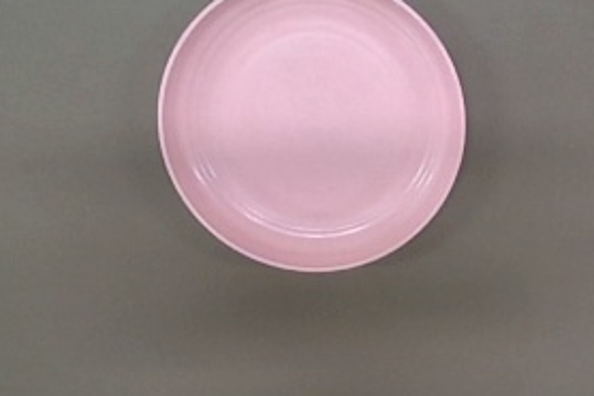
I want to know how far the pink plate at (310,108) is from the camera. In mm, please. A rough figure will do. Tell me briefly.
The distance between the lens and the pink plate at (310,108) is 555 millimeters.

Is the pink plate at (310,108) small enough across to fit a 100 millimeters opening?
Nope.

